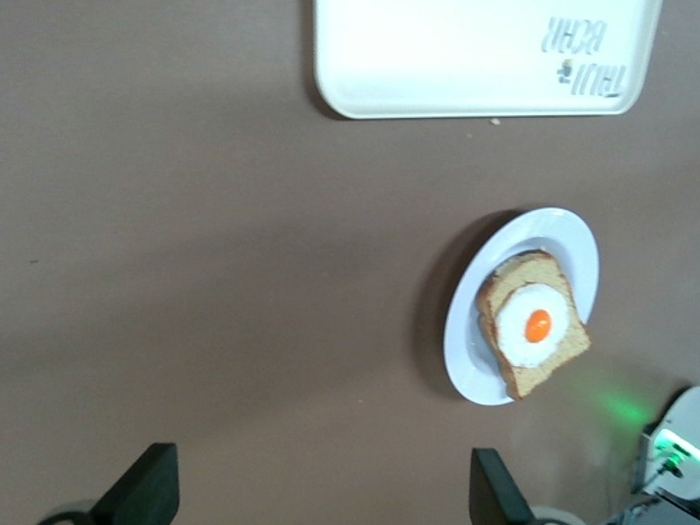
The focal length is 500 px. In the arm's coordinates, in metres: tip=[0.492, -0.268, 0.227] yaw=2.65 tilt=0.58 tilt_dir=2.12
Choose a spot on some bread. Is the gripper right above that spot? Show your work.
Bread: at (529, 268)
Going straight down, the gripper lands at: (179, 275)
Error right in the picture ~ 0.336 m
Error up in the picture ~ -0.051 m
Picture right, in the arm's axes = (cos(yaw), sin(yaw)) = (cos(2.65), sin(2.65)) = (-0.882, 0.472)
Picture up, in the arm's axes = (-sin(yaw), cos(yaw)) = (-0.472, -0.882)
Move = error right * picture right + error up * picture up = 0.336 * (-0.882, 0.472) + (-0.051) * (-0.472, -0.882) = (-0.272, 0.204) m
Goal = tip + move = (0.492, -0.268) + (-0.272, 0.204) = (0.220, -0.064) m
Length of the move = sqrt((-0.272)**2 + 0.204**2) = 0.340 m
Lined up (within 0.02 m)? 0.340 >= 0.02, so no
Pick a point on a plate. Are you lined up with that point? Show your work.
Plate: at (410, 45)
Going straight down, the gripper lands at: (179, 275)
Error right in the picture ~ 0.193 m
Error up in the picture ~ 0.153 m
Picture right, in the arm's axes = (cos(yaw), sin(yaw)) = (cos(2.65), sin(2.65)) = (-0.882, 0.472)
Picture up, in the arm's axes = (-sin(yaw), cos(yaw)) = (-0.472, -0.882)
Move = error right * picture right + error up * picture up = 0.193 * (-0.882, 0.472) + 0.153 * (-0.472, -0.882) = (-0.242, -0.044) m
Goal = tip + move = (0.492, -0.268) + (-0.242, -0.044) = (0.250, -0.312) m
Length of the move = sqrt((-0.242)**2 + (-0.044)**2) = 0.246 m
Lined up (within 0.02 m)? 0.246 >= 0.02, so no
